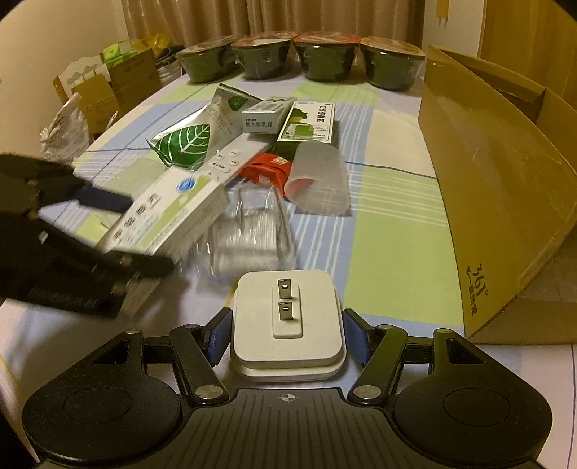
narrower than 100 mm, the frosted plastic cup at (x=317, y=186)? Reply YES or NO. YES
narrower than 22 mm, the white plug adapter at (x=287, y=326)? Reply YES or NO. NO
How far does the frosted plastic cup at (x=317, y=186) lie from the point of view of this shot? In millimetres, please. 218
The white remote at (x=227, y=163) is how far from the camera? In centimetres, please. 26.5
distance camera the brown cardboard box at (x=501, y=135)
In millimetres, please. 111
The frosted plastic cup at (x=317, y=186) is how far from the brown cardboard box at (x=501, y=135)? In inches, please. 5.9
